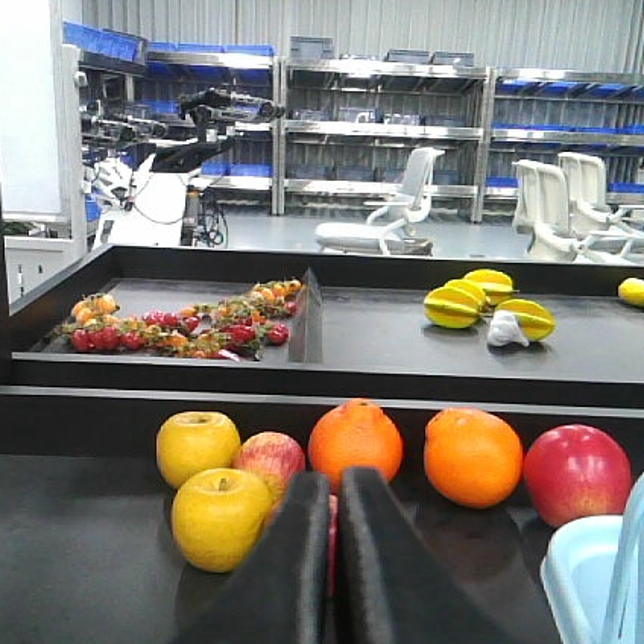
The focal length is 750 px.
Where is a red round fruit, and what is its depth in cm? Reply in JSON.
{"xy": [574, 467], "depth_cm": 66.0}
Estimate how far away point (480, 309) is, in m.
1.305
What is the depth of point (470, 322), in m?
1.282
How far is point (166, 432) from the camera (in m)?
0.710
